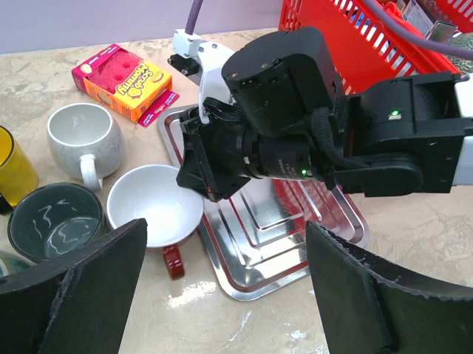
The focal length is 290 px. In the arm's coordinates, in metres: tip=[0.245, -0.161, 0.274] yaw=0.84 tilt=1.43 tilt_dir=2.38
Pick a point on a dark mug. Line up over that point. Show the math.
Dark mug: at (60, 217)
Spot straight below the gripper: (198, 311)
Gap right in the picture: about -0.179 m
Gap up in the picture: about 0.096 m
Picture right, in the arm's axes = (cos(yaw), sin(yaw)) = (cos(0.84), sin(0.84)) = (0.667, 0.745)
Picture up, in the arm's axes = (-sin(yaw), cos(yaw)) = (-0.745, 0.667)
Move = gap right * picture right + gap up * picture up = -0.179 * (0.667, 0.745) + 0.096 * (-0.745, 0.667) = (-0.191, -0.069) m
Target = tip + move = (0.245, -0.161) + (-0.191, -0.069) = (0.054, -0.230) m
Distance to move = sqrt((-0.191)^2 + (-0.069)^2) = 0.203 m
Already lined up (within 0.02 m)? 0.203 >= 0.02, so no
